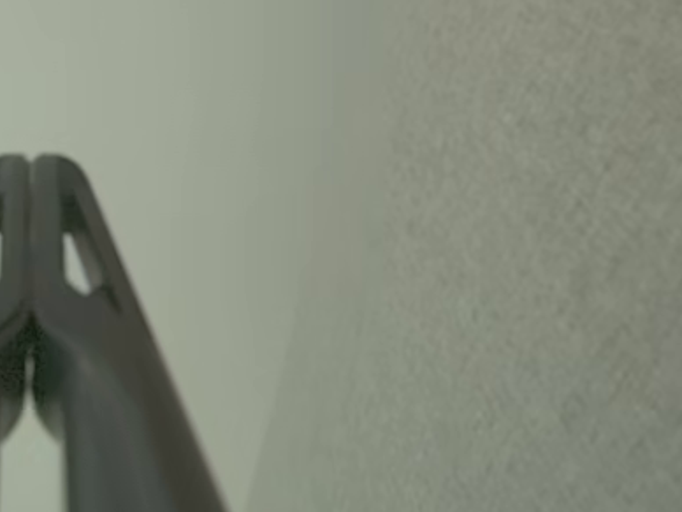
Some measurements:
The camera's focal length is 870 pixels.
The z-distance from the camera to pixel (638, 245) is 24.3 cm.
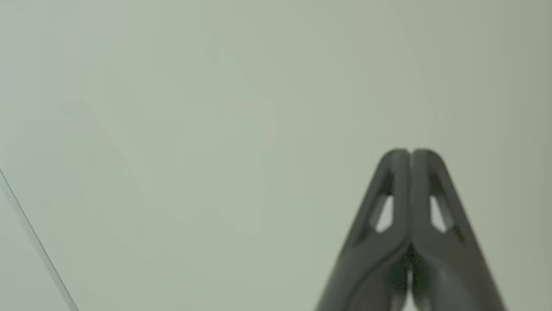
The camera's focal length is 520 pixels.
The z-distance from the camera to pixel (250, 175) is 93.2 cm.
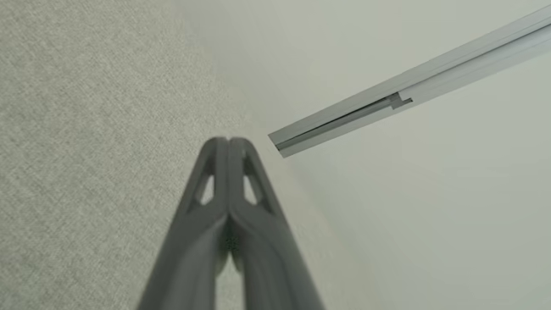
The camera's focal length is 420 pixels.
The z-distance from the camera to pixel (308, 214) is 47.1 cm.
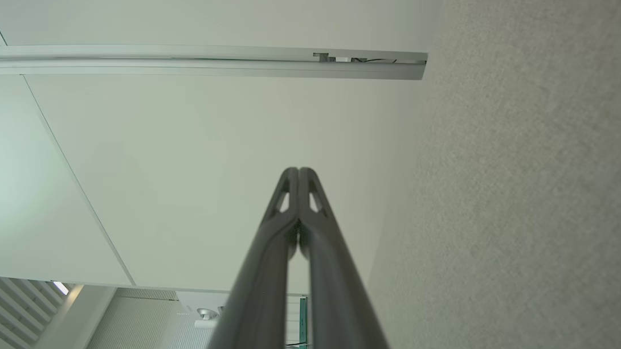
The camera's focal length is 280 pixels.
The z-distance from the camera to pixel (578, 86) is 14.6 cm.
